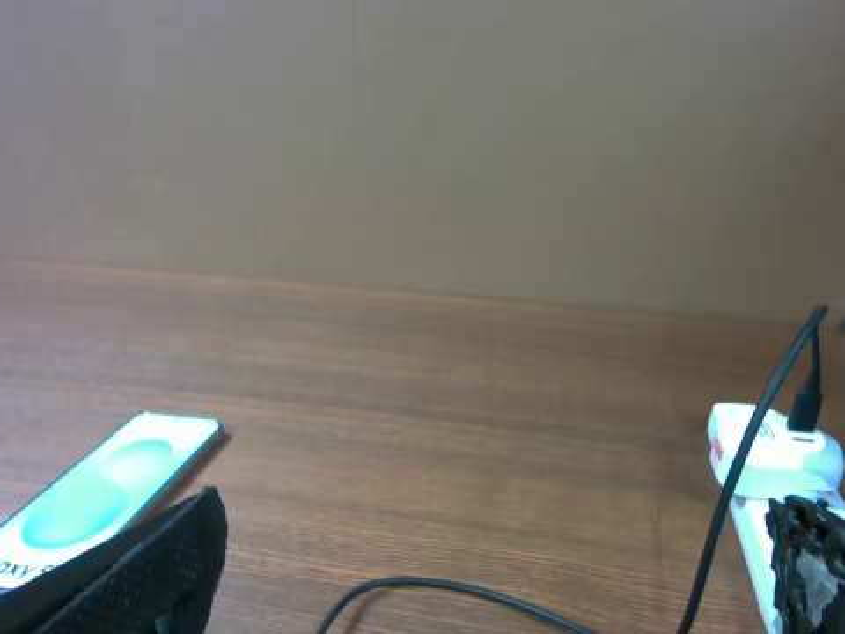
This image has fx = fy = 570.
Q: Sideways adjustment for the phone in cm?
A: 23.9 left
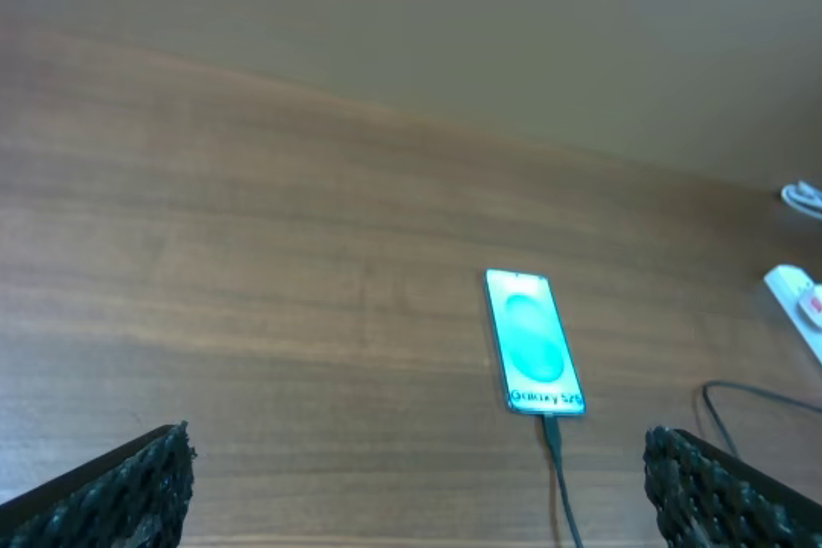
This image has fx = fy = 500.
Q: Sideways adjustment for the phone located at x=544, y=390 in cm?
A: 9.4 right
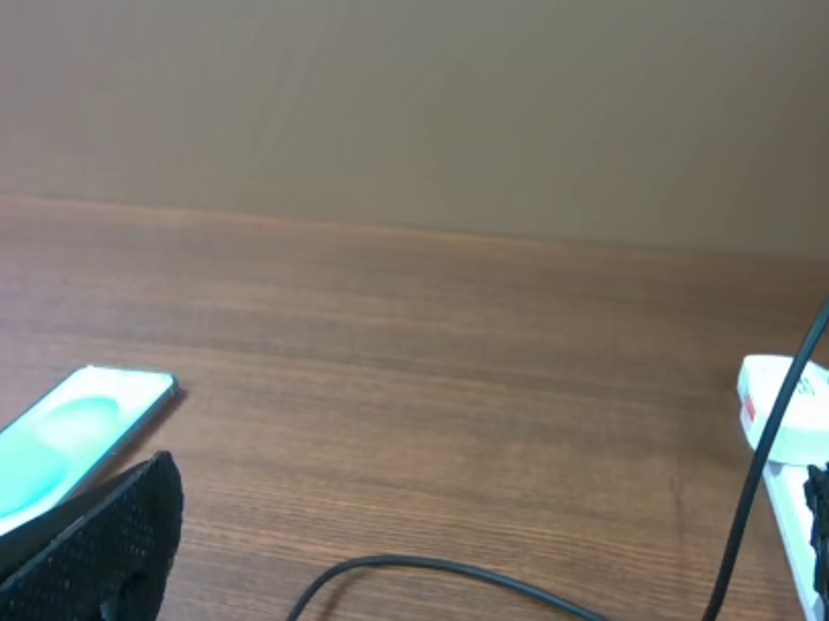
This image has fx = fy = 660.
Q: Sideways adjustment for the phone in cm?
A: 23.7 left
